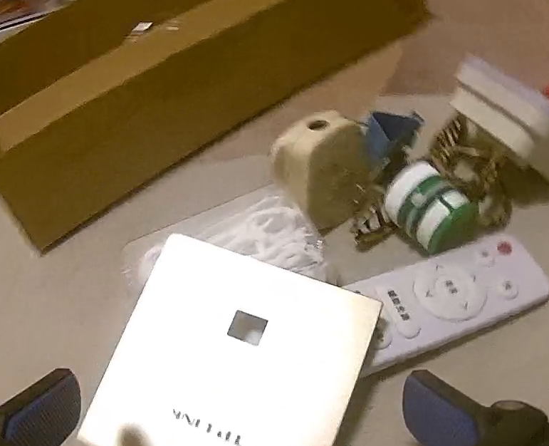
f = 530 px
> Please compare the spot at (140, 436) and the spot at (480, 33) and say which is nearer to the camera. Reply in plain English.
Of the spot at (140, 436) and the spot at (480, 33), the shallower in depth is the spot at (140, 436).
> is the spot at (536, 265) closer than 150 millimetres to the camera
Answer yes or no.
no
> whats closer to the camera the spot at (95, 46) or the spot at (446, 194)
Reply in plain English.
Looking at the spot at (95, 46) and the spot at (446, 194), the camera sits closer to the spot at (446, 194).
